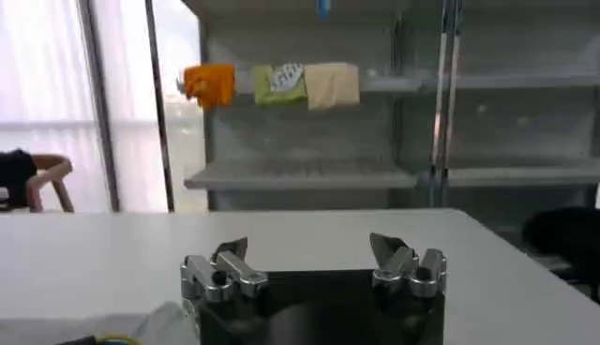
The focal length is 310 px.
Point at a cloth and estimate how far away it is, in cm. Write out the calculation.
Location: (332, 78)
Edge pixels: (306, 87), (358, 83)
Size in pixels = sqrt((358 - 306)^2 + (87 - 83)^2) = 52 px
True size: about 18.7 cm
Distance from the camera = focal length * true size / size in pixels = 310 * 18.7 / 52 = 111.5 cm
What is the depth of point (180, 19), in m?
1.634
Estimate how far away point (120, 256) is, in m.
0.478
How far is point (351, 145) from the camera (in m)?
1.544
